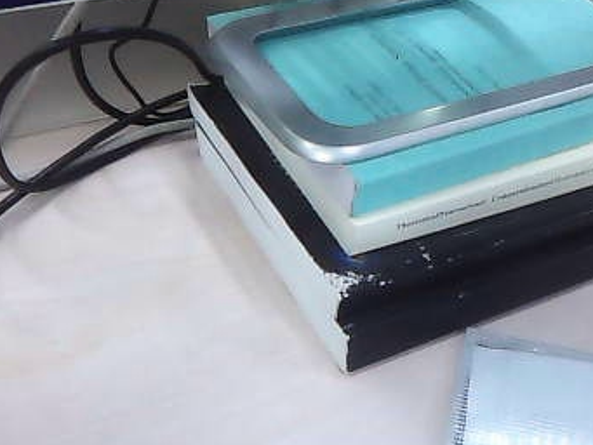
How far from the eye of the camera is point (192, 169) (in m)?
0.545

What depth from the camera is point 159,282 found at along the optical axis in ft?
1.518

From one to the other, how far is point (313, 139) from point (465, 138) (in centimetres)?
8.5

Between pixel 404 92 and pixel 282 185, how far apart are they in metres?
0.087

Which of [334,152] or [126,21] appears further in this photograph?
[126,21]

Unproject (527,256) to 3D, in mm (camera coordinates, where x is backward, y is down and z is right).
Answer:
(-450, 20, 135)

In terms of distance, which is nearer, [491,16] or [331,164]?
[331,164]

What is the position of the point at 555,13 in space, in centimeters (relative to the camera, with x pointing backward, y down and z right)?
(-53.2, -14.3, 17.7)

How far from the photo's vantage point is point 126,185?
0.529m

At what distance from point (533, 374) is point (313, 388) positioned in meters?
0.121

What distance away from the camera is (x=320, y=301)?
42.0 centimetres

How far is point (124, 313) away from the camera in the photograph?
444 millimetres

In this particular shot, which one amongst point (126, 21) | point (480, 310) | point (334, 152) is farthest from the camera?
point (126, 21)

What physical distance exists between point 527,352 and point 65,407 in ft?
0.806

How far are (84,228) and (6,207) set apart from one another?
4.7 cm

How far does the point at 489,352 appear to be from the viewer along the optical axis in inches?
16.97

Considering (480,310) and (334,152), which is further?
(480,310)

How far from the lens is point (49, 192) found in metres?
0.520

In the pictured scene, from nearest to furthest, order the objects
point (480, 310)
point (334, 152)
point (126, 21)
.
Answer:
point (334, 152) → point (480, 310) → point (126, 21)

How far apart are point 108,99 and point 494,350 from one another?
0.304m

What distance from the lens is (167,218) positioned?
0.506 metres

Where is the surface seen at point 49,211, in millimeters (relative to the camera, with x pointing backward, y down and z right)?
(-507, -7, -152)

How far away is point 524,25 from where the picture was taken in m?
0.517
